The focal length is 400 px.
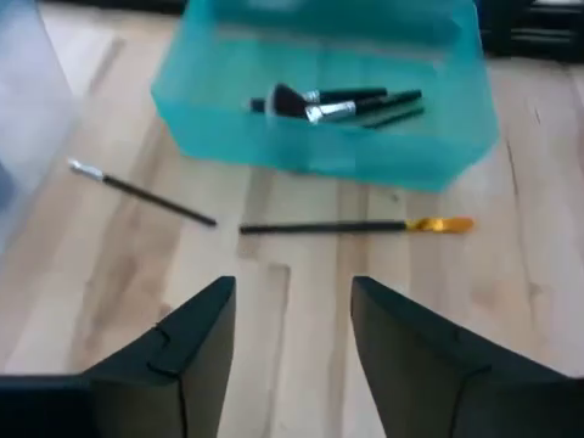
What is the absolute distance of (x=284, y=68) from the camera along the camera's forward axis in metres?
0.403

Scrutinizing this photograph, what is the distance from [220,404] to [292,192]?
252 millimetres

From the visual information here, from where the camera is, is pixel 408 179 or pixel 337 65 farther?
pixel 337 65

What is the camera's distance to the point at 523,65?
0.435 m

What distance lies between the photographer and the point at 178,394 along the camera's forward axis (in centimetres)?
5.4

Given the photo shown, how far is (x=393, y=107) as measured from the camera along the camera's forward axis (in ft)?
1.262

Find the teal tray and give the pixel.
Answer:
[232,104]

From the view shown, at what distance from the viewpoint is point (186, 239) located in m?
0.298

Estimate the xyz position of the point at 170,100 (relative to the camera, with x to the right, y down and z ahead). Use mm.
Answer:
(-89, -87, 282)

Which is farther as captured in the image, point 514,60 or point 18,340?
point 514,60

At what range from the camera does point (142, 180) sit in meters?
0.322

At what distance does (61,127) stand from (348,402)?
1.038 feet

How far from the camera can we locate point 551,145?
0.379 meters

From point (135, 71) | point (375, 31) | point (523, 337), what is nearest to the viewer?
point (523, 337)

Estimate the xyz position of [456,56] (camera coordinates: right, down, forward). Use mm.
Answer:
(156, -154, 387)

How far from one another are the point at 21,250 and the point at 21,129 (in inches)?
3.58

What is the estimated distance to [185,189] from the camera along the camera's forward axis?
0.321m

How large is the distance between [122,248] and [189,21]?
0.204 m
